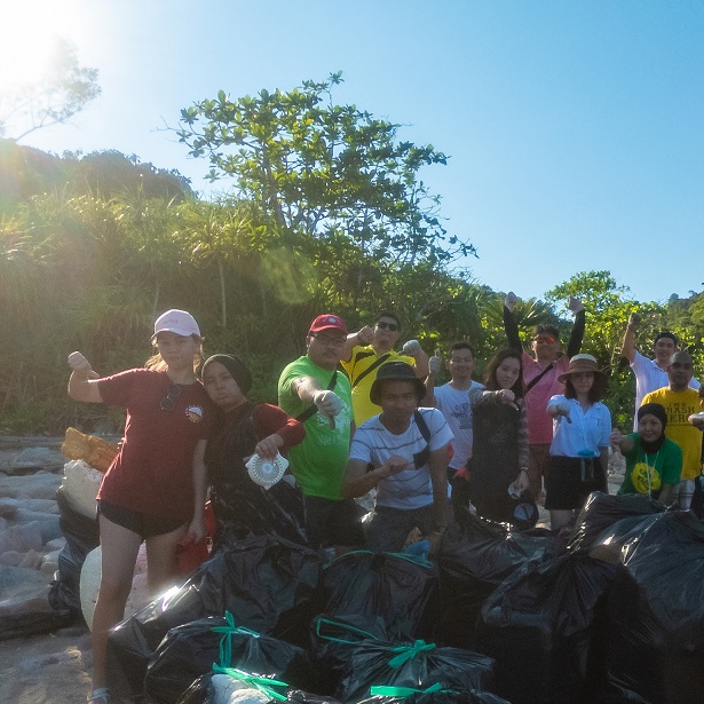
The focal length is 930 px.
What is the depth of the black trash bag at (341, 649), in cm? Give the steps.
Edges: (311, 642), (391, 642)
Real size ~ 23.1 cm
Size in pixels = 391 - 311 = 80 px
Distance = focal length * real size / size in pixels = 930 * 23.1 / 80 = 268.5 cm
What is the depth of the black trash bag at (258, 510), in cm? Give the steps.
Edges: (209, 504), (302, 504)
Real size ~ 32.0 cm
Size in pixels = 302 - 209 = 93 px
Distance = focal length * real size / size in pixels = 930 * 32.0 / 93 = 320.0 cm
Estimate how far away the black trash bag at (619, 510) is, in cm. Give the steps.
Edges: (566, 546), (656, 500)
Real size ~ 37.8 cm
Size in pixels = sqrt((656 - 566)**2 + (546 - 500)**2) = 101 px
Distance = focal length * real size / size in pixels = 930 * 37.8 / 101 = 348.1 cm
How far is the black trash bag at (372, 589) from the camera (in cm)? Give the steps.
Edges: (321, 584), (436, 584)
Real size ~ 37.1 cm
Size in pixels = 436 - 321 = 115 px
Distance = focal length * real size / size in pixels = 930 * 37.1 / 115 = 300.0 cm
